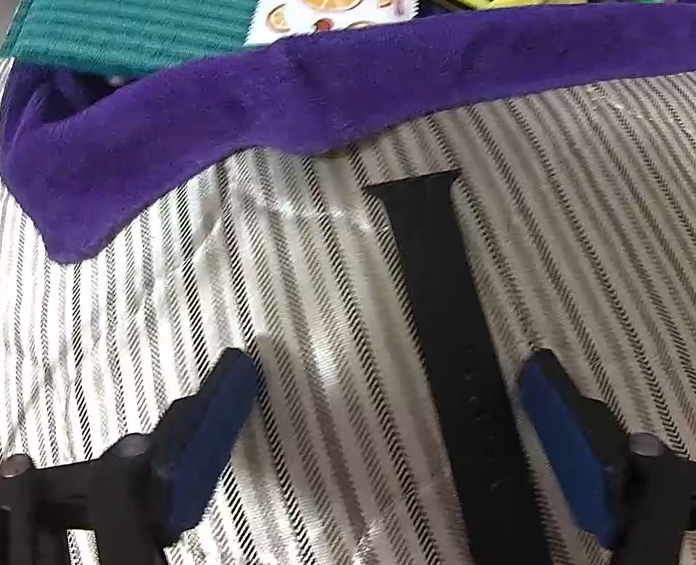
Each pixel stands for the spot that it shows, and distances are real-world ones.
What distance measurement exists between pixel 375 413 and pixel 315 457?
0.020 metres

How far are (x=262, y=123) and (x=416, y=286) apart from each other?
0.068 meters

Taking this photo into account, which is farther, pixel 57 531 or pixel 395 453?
pixel 395 453

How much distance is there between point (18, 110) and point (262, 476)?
6.06 inches

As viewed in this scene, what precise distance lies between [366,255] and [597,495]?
3.70 inches

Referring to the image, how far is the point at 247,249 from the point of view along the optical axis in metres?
0.140

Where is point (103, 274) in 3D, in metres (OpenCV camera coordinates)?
(-0.088, -0.001, 0.142)

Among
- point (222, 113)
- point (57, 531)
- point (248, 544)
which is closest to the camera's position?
point (57, 531)

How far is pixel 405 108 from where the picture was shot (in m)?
0.143

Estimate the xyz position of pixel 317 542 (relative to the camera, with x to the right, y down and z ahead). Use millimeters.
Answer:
(-10, 70, 105)

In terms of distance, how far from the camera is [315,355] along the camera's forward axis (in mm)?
125

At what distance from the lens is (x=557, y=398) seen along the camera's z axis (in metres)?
0.087

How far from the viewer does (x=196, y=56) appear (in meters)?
0.137

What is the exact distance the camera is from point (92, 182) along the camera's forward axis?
0.437 feet

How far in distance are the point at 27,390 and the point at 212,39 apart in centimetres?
14.4

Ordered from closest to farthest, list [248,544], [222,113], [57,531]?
[57,531]
[248,544]
[222,113]

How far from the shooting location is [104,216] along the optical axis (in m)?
0.141

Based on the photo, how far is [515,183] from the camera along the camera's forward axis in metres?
0.140

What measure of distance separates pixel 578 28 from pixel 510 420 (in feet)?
0.459

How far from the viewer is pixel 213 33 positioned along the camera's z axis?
140 mm

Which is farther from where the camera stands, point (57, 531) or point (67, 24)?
point (67, 24)

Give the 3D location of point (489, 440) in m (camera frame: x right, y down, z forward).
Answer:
(0.037, 0.044, 0.111)

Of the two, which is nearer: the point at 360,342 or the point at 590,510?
the point at 590,510
